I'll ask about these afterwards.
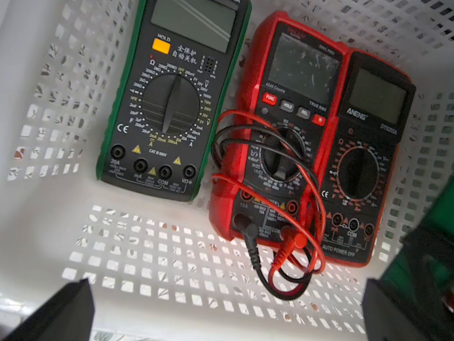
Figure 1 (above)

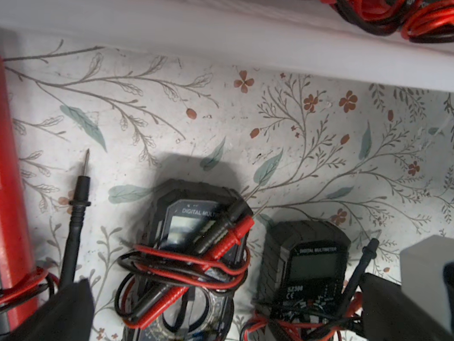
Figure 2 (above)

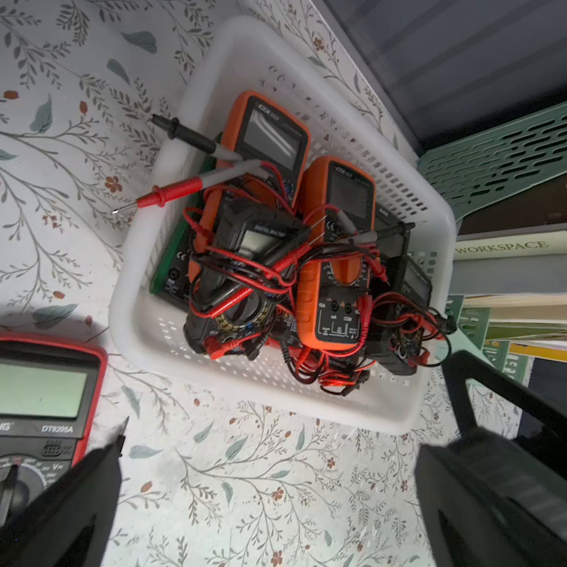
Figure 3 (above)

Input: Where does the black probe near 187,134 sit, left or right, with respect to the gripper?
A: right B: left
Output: B
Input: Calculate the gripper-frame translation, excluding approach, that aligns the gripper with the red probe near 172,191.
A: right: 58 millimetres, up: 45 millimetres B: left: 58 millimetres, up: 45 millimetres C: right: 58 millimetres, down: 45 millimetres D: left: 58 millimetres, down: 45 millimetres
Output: B
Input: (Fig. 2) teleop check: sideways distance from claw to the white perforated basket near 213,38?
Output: left: 3 millimetres
